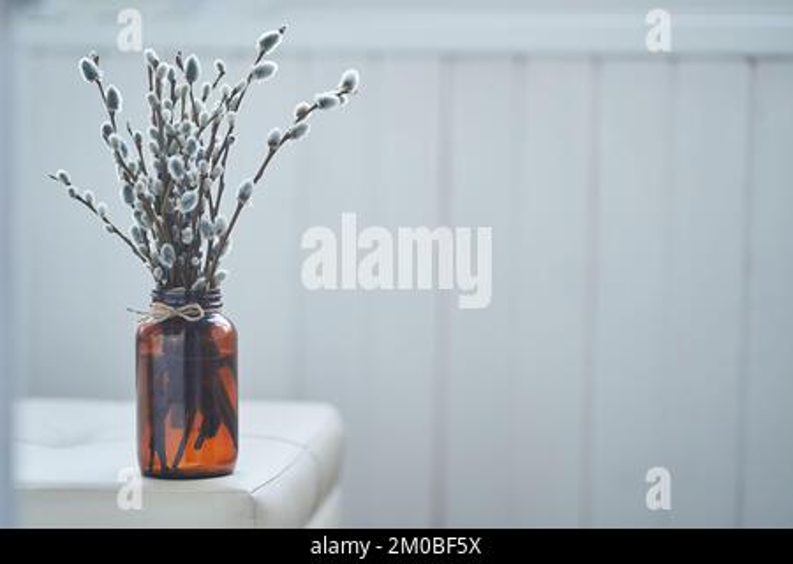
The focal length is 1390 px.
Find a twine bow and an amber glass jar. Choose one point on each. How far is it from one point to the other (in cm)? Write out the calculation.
Twine bow: at (171, 312), depth ≈ 117.7 cm
Amber glass jar: at (187, 390), depth ≈ 117.4 cm
Difference in the image plane ≈ 6.7 cm
Depth difference = 117.7 - 117.4 = 0.3 cm
Total distance = sqrt(difference in the image plane^2 + depth difference^2) = sqrt(6.7^2 + 0.3^2) = 6.7 cm
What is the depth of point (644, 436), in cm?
173.2
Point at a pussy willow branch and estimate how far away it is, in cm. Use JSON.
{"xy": [108, 224], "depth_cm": 118.1}
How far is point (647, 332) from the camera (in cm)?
172.2
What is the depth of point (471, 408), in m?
1.746
